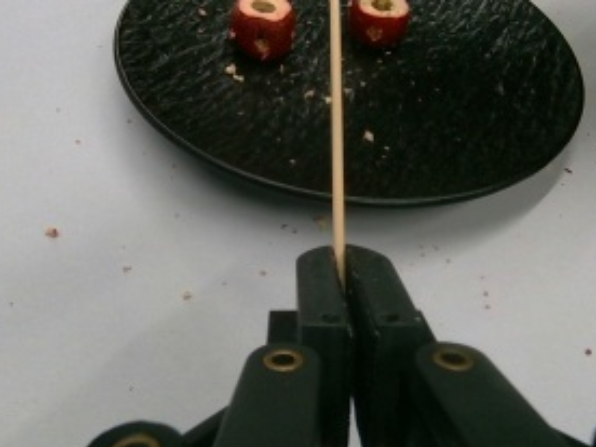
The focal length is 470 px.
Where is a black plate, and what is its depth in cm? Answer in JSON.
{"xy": [465, 102], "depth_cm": 20.8}
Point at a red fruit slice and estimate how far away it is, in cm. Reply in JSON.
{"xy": [262, 26], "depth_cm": 20.4}
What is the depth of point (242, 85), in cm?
20.5
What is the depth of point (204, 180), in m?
0.186
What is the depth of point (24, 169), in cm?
18.4
